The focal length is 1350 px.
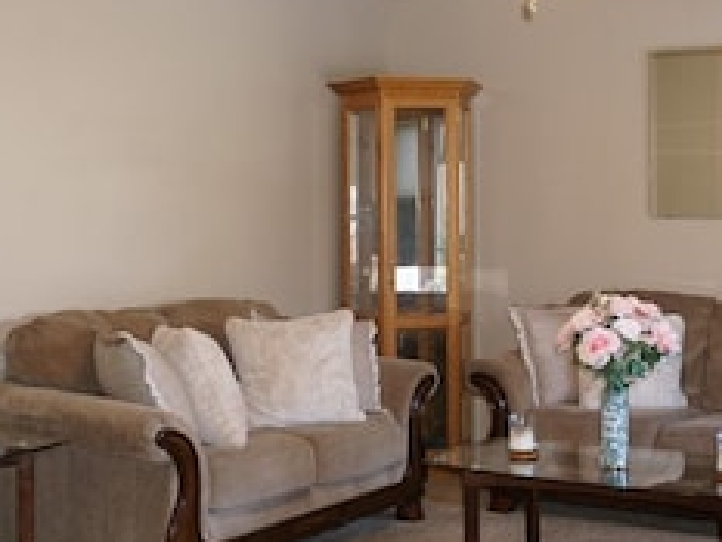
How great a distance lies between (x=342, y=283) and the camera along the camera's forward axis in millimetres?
6866

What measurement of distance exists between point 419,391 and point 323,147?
69.3 inches

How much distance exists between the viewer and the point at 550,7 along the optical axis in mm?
6745

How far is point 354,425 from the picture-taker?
531cm

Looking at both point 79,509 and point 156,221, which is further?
point 156,221

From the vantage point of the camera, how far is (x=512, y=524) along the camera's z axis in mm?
5607

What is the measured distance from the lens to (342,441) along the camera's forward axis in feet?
16.9

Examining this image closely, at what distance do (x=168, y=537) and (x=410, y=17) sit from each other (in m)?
3.64

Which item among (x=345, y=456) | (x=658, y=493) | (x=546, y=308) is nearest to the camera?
(x=658, y=493)

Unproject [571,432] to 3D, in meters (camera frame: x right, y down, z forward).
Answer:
(0.88, 0.67, 5.60)

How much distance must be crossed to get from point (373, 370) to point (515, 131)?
5.94 feet

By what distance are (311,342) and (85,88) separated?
4.53 ft

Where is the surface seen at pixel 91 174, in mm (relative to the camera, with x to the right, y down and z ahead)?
(-1093, -394, 5604)

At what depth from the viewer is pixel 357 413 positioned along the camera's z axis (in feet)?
17.7

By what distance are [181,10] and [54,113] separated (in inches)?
34.6

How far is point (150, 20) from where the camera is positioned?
5.85 m

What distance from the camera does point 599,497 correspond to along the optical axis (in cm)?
446

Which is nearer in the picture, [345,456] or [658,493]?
[658,493]

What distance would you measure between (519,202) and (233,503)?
9.15 ft

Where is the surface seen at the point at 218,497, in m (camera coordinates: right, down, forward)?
(-0.47, 0.75, 4.58)

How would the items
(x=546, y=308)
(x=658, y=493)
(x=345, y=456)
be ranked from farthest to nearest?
1. (x=546, y=308)
2. (x=345, y=456)
3. (x=658, y=493)

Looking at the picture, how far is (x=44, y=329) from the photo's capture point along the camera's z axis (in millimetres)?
5072

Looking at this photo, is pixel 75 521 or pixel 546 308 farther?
pixel 546 308
